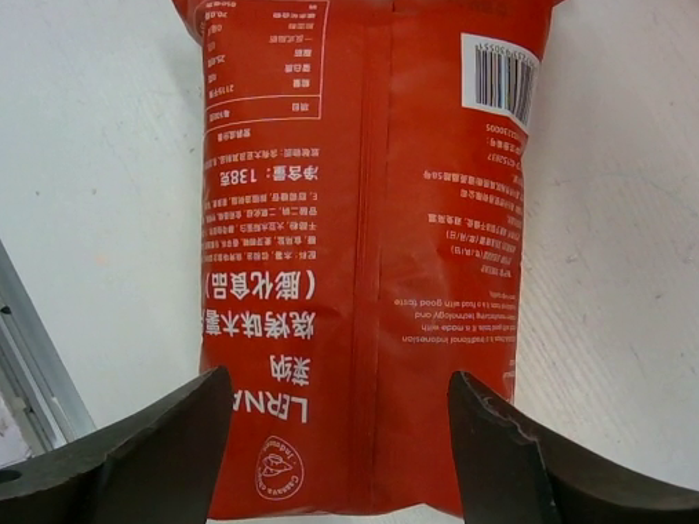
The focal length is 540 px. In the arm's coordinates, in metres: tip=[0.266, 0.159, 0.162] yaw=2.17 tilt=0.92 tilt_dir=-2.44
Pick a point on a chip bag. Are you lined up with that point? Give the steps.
Chip bag: pixel (368, 115)
Going straight down, the gripper lands at: (363, 372)
Gap right in the picture ≈ 0.002 m
Gap up in the picture ≈ 0.098 m
Picture right, in the arm's axes = (cos(yaw), sin(yaw)) = (cos(2.17), sin(2.17)) = (-0.564, 0.826)
Picture up, in the arm's axes = (-sin(yaw), cos(yaw)) = (-0.826, -0.564)
Move = gap right × picture right + gap up × picture up = 0.002 × (-0.564, 0.826) + 0.098 × (-0.826, -0.564) = (-0.082, -0.054) m
Goal = tip + move = (0.266, 0.159) + (-0.082, -0.054) = (0.184, 0.105) m
Length of the move = √((-0.082)² + (-0.054)²) = 0.098 m
Lined up (within 0.02 m)? 0.098 ≥ 0.02, so no
